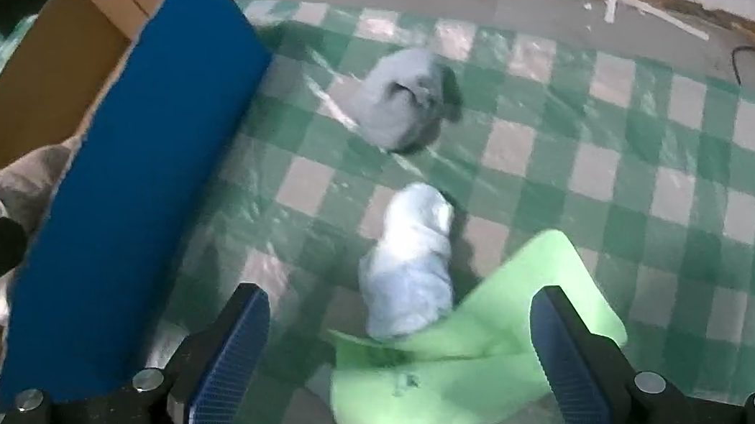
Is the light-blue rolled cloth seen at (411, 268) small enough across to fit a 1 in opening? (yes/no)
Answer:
No
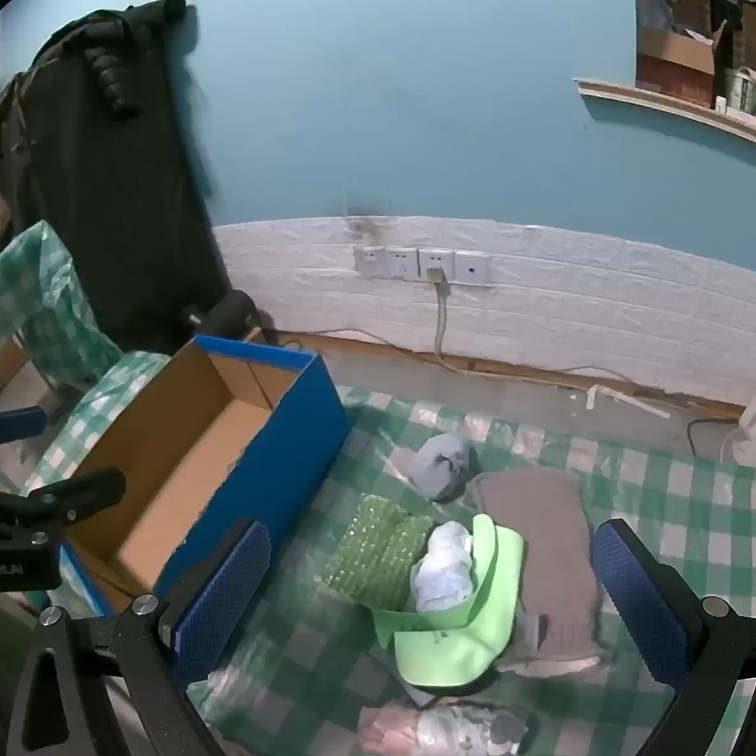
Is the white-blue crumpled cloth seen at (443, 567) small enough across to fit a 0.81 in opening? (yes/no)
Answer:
No
